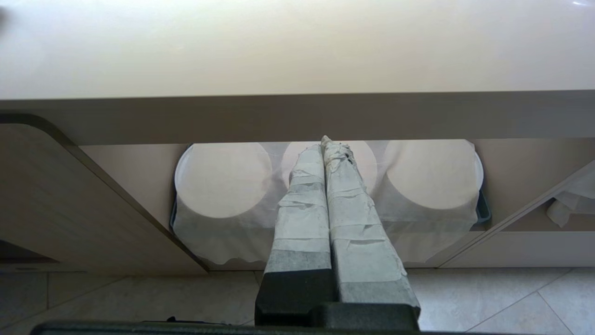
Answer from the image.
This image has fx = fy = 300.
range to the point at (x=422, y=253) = 85.0 centimeters.
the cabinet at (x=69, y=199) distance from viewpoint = 53.9 centimeters.
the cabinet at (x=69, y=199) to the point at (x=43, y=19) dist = 30.4 centimeters.
